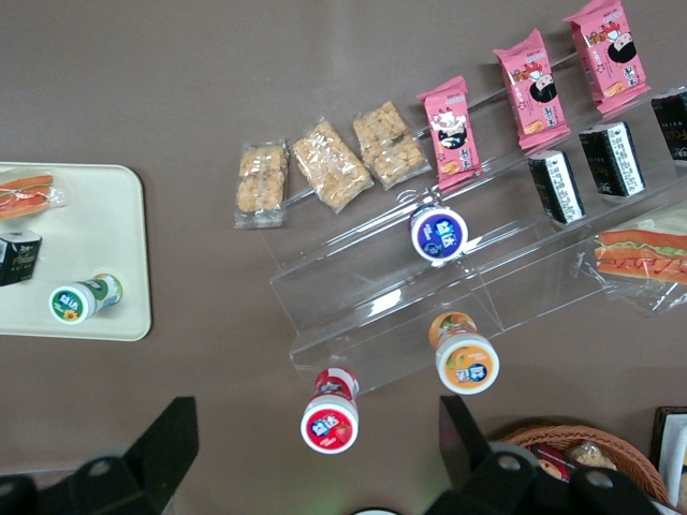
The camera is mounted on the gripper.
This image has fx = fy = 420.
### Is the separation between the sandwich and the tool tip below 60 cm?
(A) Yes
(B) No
A

